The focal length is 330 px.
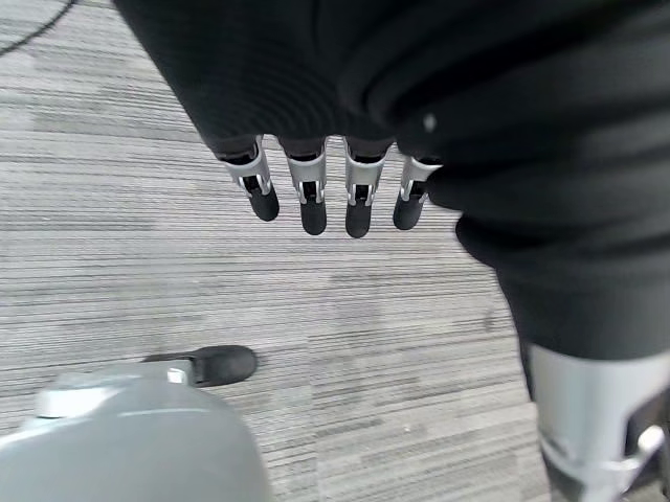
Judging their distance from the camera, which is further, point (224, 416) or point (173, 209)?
point (173, 209)

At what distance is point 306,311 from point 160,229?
0.30m

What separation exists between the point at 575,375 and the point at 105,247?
2.143ft

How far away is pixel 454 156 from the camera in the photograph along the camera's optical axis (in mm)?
64

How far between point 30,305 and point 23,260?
72mm

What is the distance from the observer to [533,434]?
790 millimetres

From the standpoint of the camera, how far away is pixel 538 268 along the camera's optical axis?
0.06 m

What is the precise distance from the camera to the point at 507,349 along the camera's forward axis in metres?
0.78

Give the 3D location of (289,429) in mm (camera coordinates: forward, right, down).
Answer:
(609, -96, 297)

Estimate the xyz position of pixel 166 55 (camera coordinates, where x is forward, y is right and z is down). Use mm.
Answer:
(67, -36, -44)

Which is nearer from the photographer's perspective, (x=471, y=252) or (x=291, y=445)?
(x=471, y=252)

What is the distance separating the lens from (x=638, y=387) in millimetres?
69

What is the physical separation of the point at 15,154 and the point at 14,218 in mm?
104

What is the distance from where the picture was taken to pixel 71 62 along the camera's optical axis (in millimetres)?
552

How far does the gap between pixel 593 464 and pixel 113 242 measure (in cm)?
65.3

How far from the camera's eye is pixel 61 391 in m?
0.28

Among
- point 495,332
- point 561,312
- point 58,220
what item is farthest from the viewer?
point 495,332

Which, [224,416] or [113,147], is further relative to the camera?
[113,147]

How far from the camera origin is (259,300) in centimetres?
61.0

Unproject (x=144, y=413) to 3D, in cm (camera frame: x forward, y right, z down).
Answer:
(23.3, -13.9, 10.2)

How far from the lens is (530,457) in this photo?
2.570 feet

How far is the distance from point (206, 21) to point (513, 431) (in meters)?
0.93

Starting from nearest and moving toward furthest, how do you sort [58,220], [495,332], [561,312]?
[561,312], [58,220], [495,332]
